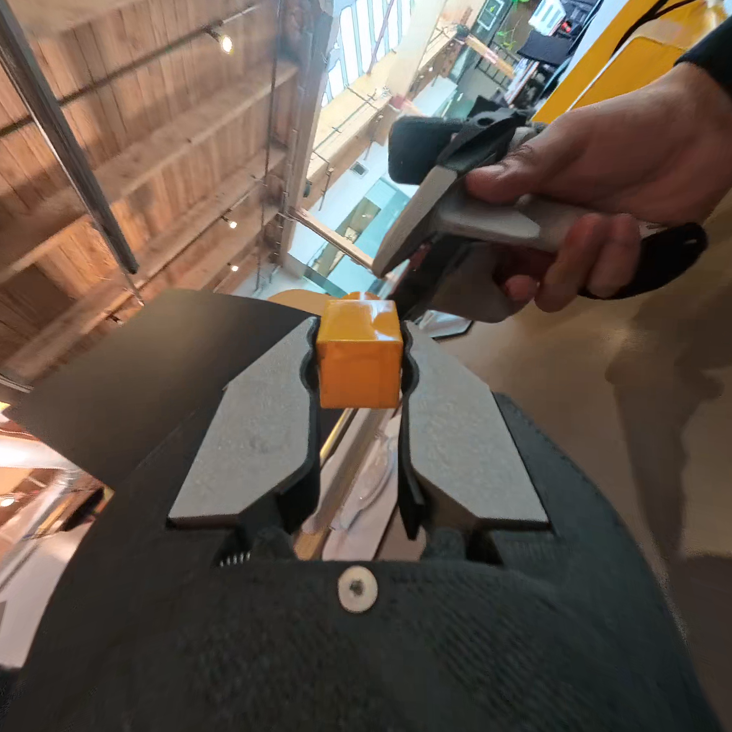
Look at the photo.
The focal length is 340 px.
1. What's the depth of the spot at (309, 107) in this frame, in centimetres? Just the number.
447.8
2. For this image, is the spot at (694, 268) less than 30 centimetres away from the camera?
Yes.
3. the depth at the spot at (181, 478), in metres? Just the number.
0.070
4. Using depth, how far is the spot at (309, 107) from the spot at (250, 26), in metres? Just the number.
1.172
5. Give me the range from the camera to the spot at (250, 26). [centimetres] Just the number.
338.6
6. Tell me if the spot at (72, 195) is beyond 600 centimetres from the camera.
No.
